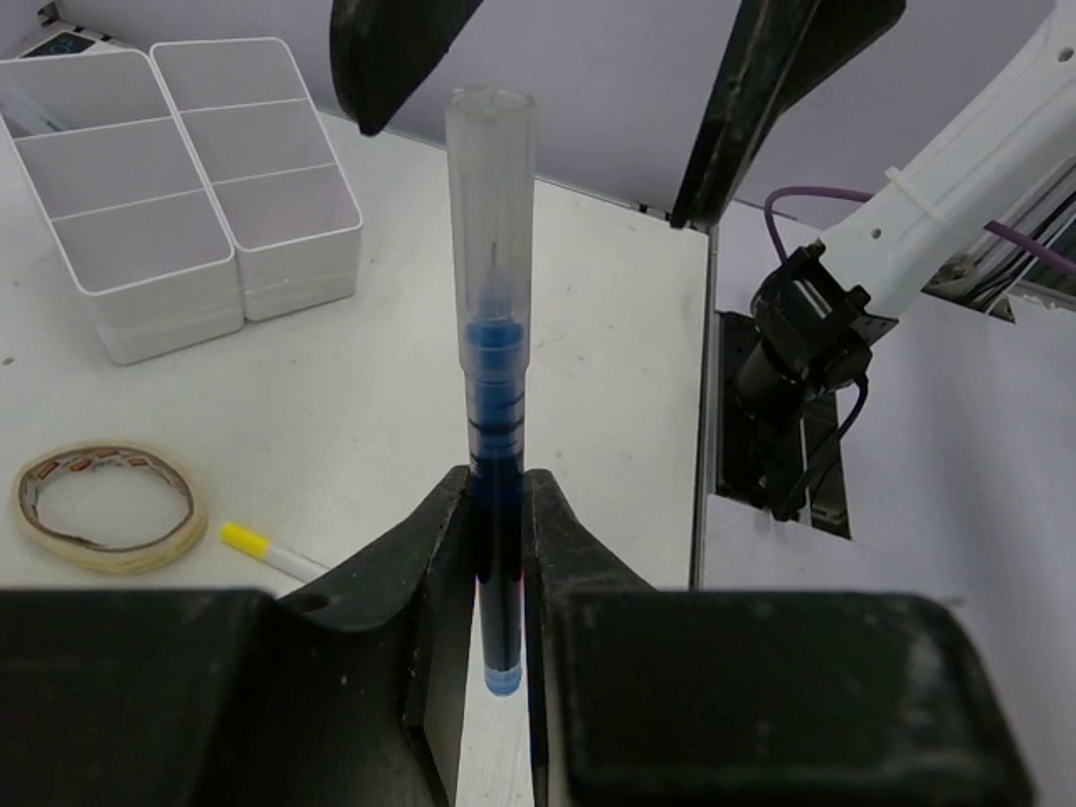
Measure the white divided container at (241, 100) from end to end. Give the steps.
Actual span ≈ 19.6 cm
Edge pixels: (222, 41), (317, 303)
Span in the image = √((317 - 222)² + (303 - 41)²) = 279 px
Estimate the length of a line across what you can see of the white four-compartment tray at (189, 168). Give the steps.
Actual span ≈ 19.0 cm
Edge pixels: (48, 218), (323, 133)
Span in the image = √((323 - 48)² + (218 - 133)²) = 288 px
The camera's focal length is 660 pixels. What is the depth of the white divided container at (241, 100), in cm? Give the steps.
Distance = focal length × actual span / span in the image = 660 × 19.6 / 279 = 46.4 cm
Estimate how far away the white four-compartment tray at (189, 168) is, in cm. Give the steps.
Distance = focal length × actual span / span in the image = 660 × 19.0 / 288 = 43.5 cm
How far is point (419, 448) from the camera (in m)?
0.466
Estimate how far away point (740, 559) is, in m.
0.470
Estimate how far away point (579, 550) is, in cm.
9.5
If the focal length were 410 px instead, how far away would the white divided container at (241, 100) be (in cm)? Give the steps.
Distance = focal length × actual span / span in the image = 410 × 19.6 / 279 = 28.8 cm
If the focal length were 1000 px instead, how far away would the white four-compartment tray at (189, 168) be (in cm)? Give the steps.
Distance = focal length × actual span / span in the image = 1000 × 19.0 / 288 = 66.0 cm
